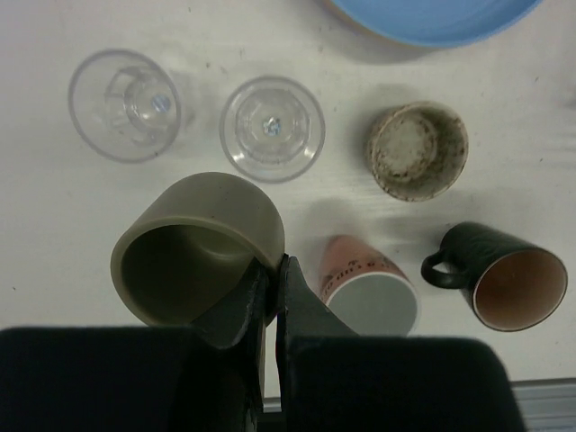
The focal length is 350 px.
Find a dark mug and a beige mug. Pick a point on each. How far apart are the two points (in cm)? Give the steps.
Dark mug: pixel (515, 281), depth: about 28.4 cm
Beige mug: pixel (189, 249), depth: about 16.8 cm
Difference in the image plane: about 23.4 cm
Depth difference = 28.4 - 16.8 = 11.6 cm
Straight-line distance = sqrt(difference in the image plane^2 + depth difference^2) = sqrt(23.4^2 + 11.6^2) = 26.1 cm
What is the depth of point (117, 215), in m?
0.29
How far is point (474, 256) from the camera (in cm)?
26.0
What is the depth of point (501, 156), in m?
0.29
